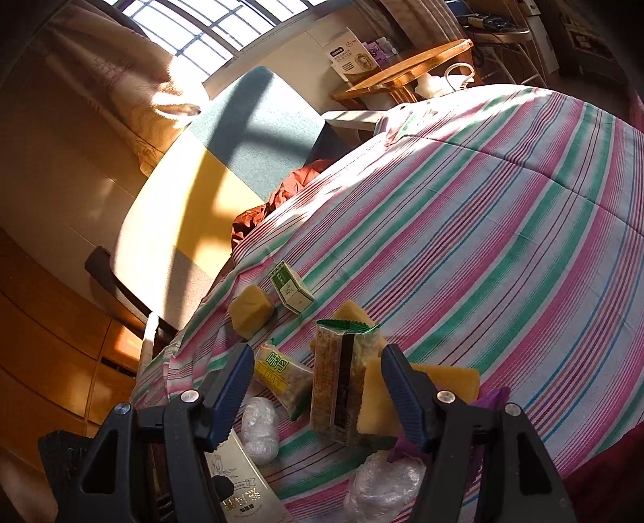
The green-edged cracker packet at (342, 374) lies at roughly 7 inches from the camera.
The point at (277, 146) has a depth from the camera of 31 inches.
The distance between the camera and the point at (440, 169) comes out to 11 inches.
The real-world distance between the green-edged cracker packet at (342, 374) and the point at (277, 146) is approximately 33 inches.
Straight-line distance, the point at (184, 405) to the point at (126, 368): 59 inches.
